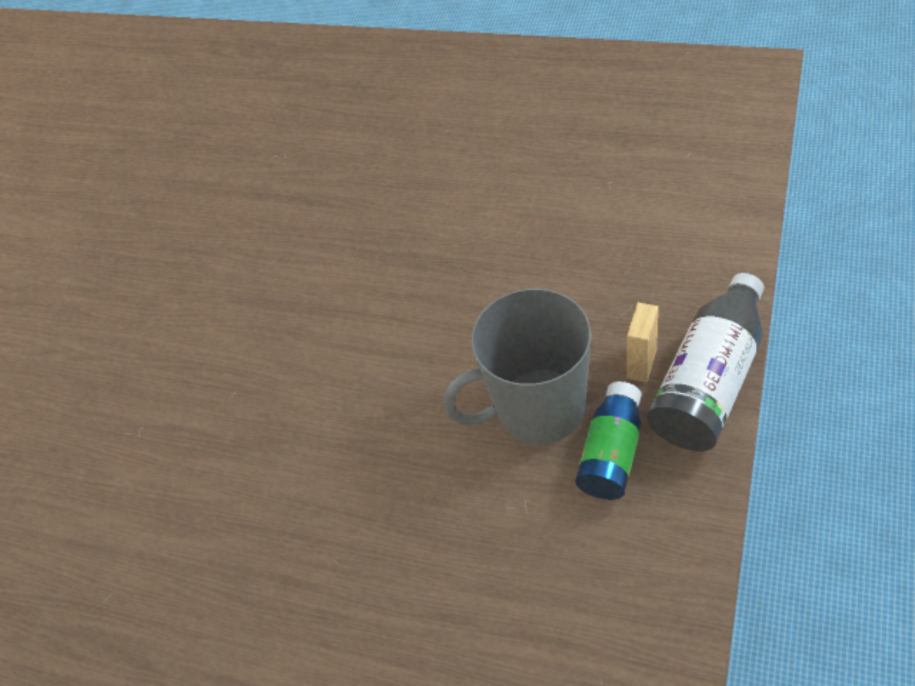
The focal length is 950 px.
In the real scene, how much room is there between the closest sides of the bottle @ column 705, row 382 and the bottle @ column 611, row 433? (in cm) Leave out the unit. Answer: 0.6
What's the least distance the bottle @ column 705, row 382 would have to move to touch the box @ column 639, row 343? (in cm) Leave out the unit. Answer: 2.0
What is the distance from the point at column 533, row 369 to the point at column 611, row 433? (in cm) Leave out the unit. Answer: 12.3
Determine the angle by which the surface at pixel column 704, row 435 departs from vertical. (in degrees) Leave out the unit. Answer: 1
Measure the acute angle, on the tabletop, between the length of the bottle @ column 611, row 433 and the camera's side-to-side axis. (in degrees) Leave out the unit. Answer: 72
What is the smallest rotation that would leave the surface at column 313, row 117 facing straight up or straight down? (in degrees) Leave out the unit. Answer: 0
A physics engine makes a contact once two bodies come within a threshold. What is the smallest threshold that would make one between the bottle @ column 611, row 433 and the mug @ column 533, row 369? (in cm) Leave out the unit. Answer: 1.1
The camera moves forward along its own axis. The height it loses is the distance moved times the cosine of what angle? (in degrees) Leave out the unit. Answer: 37
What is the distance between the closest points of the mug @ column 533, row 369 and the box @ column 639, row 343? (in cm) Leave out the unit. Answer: 3.8
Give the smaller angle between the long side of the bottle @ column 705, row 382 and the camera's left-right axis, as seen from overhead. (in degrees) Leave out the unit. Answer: 61
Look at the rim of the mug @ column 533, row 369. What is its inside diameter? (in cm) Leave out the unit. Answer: 9.7
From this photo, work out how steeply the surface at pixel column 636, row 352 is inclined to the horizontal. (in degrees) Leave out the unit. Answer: 90
